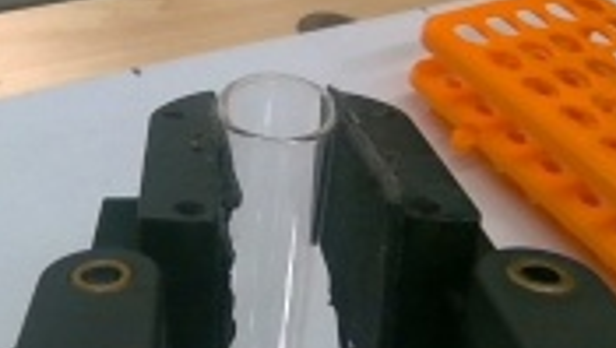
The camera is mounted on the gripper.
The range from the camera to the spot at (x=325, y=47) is 0.438 m.
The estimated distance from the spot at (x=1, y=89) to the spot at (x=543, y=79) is 0.268 m.
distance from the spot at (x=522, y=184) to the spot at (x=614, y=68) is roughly 0.077 m
